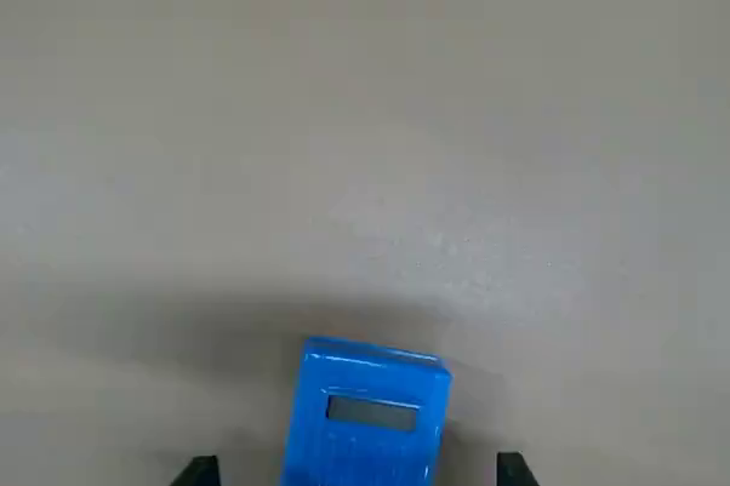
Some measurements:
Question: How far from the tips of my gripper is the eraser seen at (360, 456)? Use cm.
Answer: Estimated at 0.4 cm.

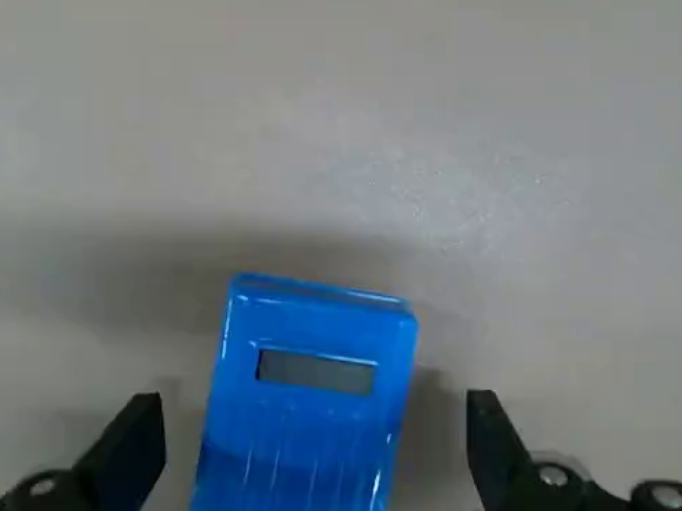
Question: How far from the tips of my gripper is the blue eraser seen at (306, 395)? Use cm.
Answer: Estimated at 1.9 cm.

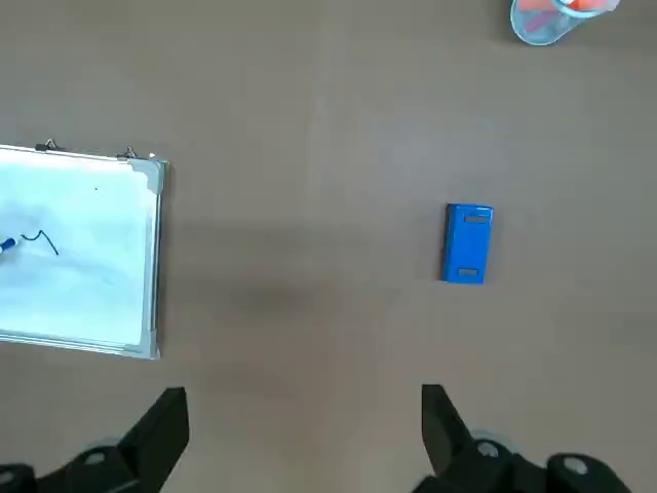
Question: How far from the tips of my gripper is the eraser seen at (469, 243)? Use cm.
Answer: Estimated at 43.5 cm.

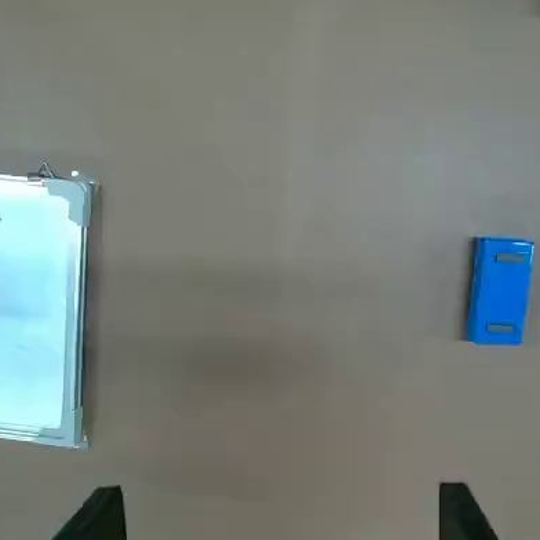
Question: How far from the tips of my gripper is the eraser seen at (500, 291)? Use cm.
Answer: Estimated at 43.2 cm.

